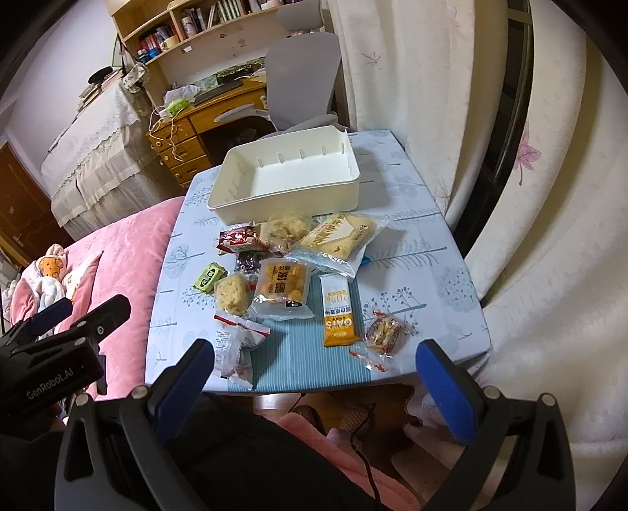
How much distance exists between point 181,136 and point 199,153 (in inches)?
7.02

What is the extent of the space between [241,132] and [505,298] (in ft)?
6.376

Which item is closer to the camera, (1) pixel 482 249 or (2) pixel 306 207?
(1) pixel 482 249

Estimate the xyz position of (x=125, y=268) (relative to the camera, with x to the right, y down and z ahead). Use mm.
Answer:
(-741, -8, 726)

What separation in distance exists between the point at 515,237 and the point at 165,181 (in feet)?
6.097

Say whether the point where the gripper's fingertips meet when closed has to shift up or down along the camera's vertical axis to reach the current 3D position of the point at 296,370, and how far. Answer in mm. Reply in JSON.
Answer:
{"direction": "down", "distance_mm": 115}

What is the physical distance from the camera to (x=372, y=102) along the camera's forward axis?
0.552 m

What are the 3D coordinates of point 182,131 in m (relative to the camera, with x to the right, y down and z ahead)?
(-0.799, -0.836, 1.111)

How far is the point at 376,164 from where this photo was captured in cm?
54.9

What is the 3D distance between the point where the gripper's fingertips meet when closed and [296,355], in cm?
24.5

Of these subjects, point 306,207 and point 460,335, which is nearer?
point 460,335

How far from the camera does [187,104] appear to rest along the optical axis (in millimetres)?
1054

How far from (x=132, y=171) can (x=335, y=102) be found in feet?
4.457

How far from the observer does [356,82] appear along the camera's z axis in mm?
512

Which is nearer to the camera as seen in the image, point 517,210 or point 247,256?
point 517,210

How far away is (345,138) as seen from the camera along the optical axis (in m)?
0.506

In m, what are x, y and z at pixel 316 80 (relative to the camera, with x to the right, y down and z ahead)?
(0.005, -0.748, 0.729)

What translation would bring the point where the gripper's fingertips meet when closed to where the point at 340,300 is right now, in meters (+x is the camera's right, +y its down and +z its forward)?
(0.038, 0.010, 0.239)

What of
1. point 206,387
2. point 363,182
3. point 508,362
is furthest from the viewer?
point 363,182

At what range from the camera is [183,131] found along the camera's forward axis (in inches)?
43.77

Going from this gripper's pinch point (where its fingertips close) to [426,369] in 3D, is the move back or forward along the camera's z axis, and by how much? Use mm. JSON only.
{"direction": "back", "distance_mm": 32}

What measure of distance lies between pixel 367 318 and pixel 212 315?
27.9 cm

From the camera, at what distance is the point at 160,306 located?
45.2cm

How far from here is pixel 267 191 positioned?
56.0 centimetres

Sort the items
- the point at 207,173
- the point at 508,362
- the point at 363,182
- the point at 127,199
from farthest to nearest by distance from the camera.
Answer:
the point at 127,199 → the point at 207,173 → the point at 363,182 → the point at 508,362

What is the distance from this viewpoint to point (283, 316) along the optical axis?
356 mm

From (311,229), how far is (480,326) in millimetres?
347
